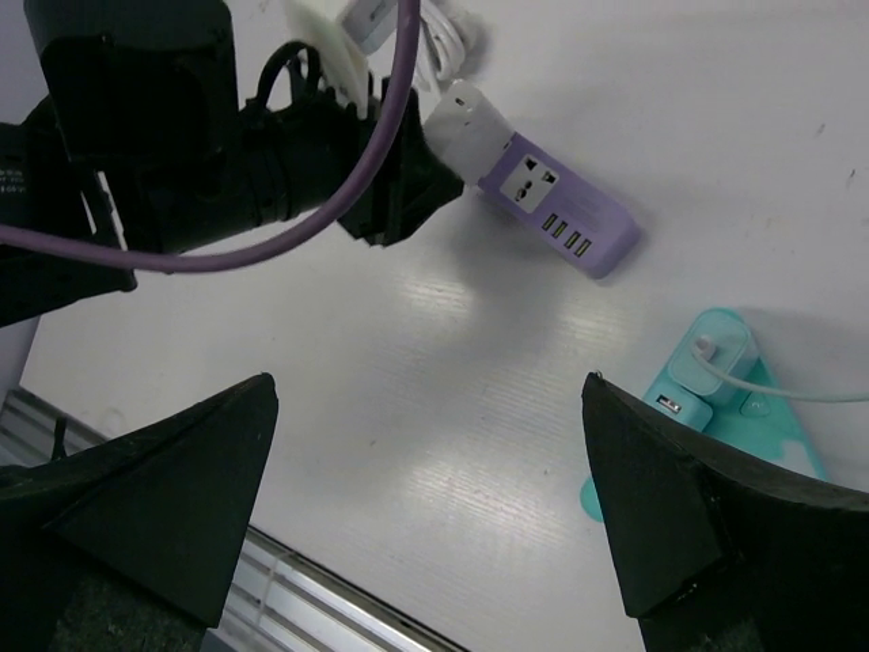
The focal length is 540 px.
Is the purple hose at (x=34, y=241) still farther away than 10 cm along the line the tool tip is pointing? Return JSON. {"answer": false}
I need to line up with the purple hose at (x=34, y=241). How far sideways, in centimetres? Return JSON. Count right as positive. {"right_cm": -15.5}
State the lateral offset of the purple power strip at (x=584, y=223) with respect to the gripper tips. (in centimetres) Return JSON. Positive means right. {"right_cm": 9.8}
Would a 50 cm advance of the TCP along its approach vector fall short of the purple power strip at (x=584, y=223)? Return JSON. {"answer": false}
